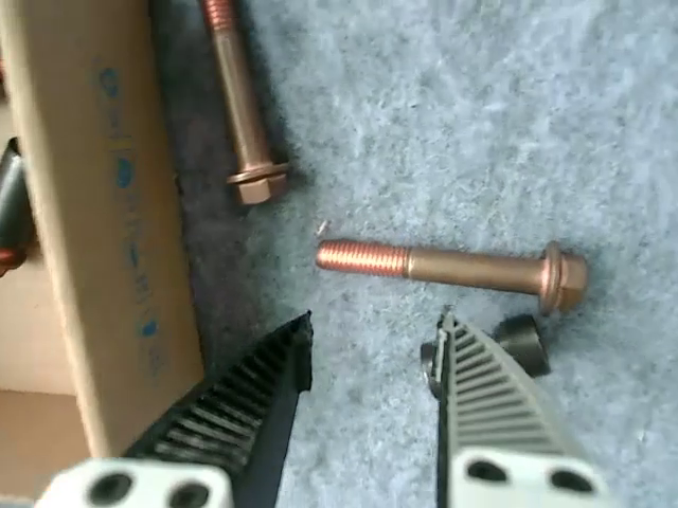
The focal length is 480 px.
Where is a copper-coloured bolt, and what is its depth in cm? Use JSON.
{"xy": [260, 180], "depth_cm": 13.3}
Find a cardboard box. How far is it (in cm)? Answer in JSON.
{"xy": [100, 349], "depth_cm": 11.9}
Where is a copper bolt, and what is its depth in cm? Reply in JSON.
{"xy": [554, 277], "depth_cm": 12.4}
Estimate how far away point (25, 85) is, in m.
0.099
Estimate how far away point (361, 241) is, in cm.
14.6
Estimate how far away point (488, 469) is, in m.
0.076
